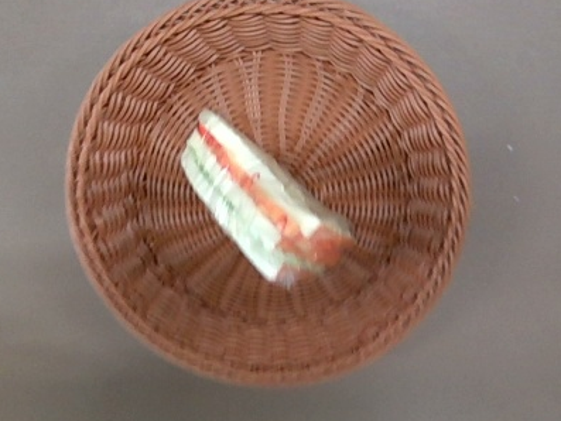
- closer: the basket at (137, 294) or the surface at (202, 12): the surface at (202, 12)
- nearest pick (the surface at (247, 232), the surface at (372, 192)): the surface at (247, 232)
- sensor-to-surface at (168, 286) distance: 46.2 centimetres
- the surface at (560, 112) depth (from camera): 43.3 centimetres
- the surface at (493, 6) camera distance: 41.5 centimetres
- the surface at (437, 149) depth value: 39.5 centimetres
- the surface at (437, 149) / the basket at (137, 294) distance: 25.6 centimetres
